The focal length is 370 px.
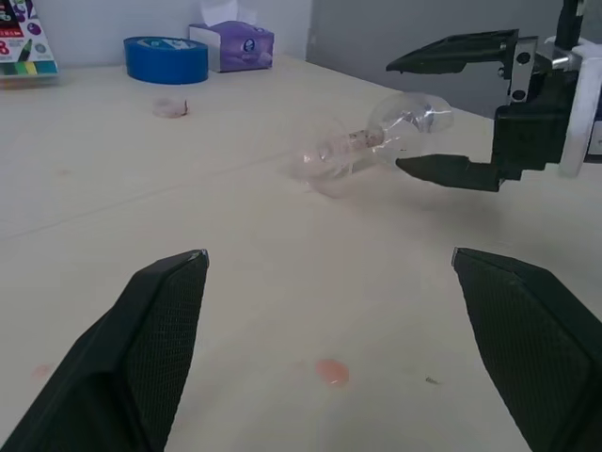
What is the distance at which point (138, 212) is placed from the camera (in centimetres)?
25.7

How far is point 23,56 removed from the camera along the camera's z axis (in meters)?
0.427

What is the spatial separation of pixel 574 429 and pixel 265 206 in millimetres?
241

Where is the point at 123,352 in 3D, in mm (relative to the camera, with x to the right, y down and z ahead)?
(-29, 20, 59)

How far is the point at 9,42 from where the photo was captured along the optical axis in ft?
1.373

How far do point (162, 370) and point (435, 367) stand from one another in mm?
147

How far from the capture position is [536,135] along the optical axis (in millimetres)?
212

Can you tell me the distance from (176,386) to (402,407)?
116 mm

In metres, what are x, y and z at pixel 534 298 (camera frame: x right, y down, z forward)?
(0.043, 0.014, 0.069)

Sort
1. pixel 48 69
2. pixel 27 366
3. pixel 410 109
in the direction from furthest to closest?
pixel 48 69 → pixel 410 109 → pixel 27 366

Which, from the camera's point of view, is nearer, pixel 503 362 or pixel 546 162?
pixel 503 362

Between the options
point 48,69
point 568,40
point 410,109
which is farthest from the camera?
point 48,69

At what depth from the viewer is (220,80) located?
587mm

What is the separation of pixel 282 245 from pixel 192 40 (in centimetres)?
54.9

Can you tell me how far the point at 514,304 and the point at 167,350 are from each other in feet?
0.231

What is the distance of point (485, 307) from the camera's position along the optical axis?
3.40 inches

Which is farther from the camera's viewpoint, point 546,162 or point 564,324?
point 546,162

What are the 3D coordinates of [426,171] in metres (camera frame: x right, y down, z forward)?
(0.089, -0.039, 0.268)

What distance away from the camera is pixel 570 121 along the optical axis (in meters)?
0.196

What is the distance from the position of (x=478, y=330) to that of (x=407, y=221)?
0.202 m

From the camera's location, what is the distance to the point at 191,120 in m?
0.416

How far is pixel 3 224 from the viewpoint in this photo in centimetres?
22.8

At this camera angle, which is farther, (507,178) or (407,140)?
(407,140)
